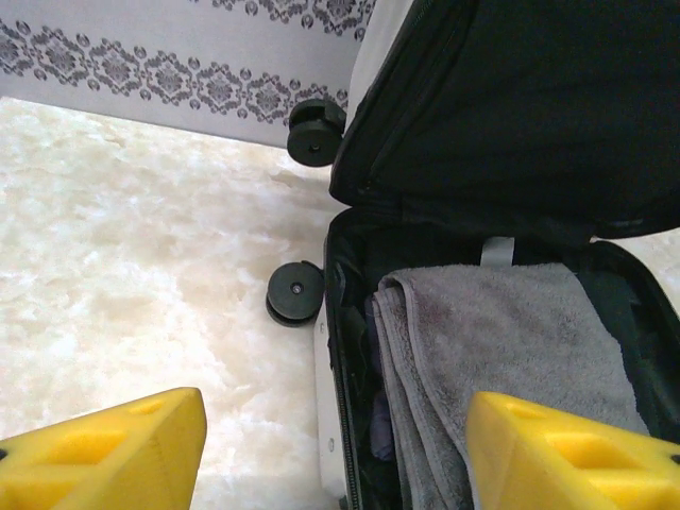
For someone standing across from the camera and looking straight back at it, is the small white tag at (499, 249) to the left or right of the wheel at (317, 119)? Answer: left
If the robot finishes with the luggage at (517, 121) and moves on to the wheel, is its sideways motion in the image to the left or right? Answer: left
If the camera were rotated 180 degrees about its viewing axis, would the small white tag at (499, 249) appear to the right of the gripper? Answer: no
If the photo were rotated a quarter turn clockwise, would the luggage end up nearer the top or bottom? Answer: bottom
